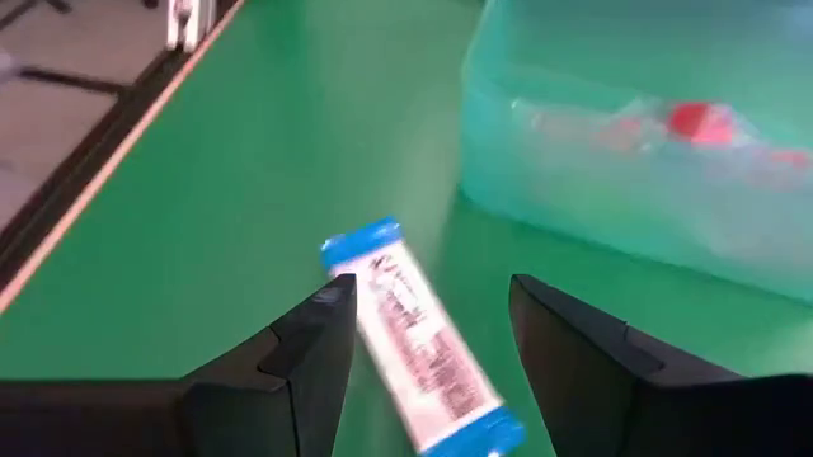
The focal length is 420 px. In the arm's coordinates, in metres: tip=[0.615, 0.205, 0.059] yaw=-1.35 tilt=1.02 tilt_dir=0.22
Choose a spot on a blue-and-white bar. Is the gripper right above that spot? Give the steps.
Blue-and-white bar: at (413, 333)
Where the gripper would land: (434, 350)
Gap right in the picture ≈ -0.007 m
Gap up in the picture ≈ 0.006 m
Picture right, in the arm's axes = (cos(yaw), sin(yaw)) = (cos(-1.35), sin(-1.35)) = (0.219, -0.976)
Picture up, in the arm's axes = (-sin(yaw), cos(yaw)) = (0.976, 0.219)
Move = gap right × picture right + gap up × picture up = -0.007 × (0.219, -0.976) + 0.006 × (0.976, 0.219) = (0.004, 0.008) m
New position = tip + move = (0.615, 0.205) + (0.004, 0.008) = (0.619, 0.213) m
Distance to move = √(0.004² + 0.008²) = 0.009 m
Lined up (within 0.02 m)? 0.009 < 0.02, so yes
